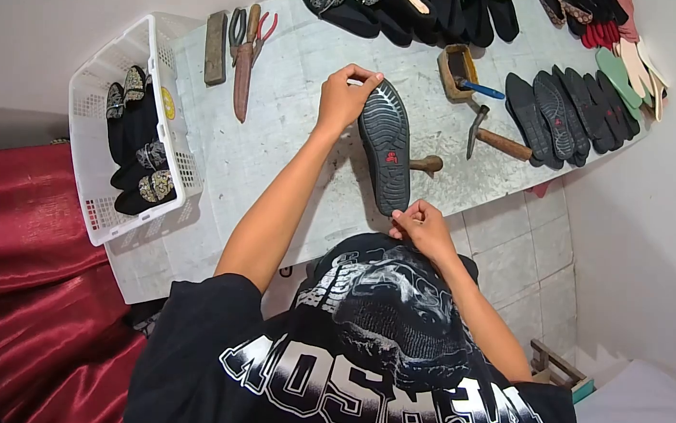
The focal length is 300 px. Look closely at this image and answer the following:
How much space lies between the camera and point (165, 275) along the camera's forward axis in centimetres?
73.5

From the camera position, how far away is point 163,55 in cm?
57.9

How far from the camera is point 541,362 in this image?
1.380m

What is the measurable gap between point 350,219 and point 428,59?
1.456 feet

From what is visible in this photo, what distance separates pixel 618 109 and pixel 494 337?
891mm

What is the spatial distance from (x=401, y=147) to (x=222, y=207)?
1.526 feet

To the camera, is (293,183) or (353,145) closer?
(293,183)

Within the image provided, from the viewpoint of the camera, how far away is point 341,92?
0.432 m

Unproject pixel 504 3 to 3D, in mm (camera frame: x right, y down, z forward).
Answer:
(459, -601, 596)

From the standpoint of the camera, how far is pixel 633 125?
0.598m

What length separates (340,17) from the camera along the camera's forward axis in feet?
2.065

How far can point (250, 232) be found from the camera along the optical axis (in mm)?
382

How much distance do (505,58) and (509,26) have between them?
10.6 cm

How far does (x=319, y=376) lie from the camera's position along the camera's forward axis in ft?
0.708

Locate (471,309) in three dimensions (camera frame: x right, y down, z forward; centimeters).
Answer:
(20.1, 15.8, 41.0)

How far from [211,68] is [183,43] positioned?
176 millimetres

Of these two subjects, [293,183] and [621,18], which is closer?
[293,183]

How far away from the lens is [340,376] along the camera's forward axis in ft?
0.710

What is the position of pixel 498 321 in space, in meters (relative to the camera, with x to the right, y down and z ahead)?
(0.244, 0.182, 0.396)

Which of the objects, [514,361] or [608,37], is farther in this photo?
[608,37]

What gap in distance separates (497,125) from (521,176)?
15.2 centimetres
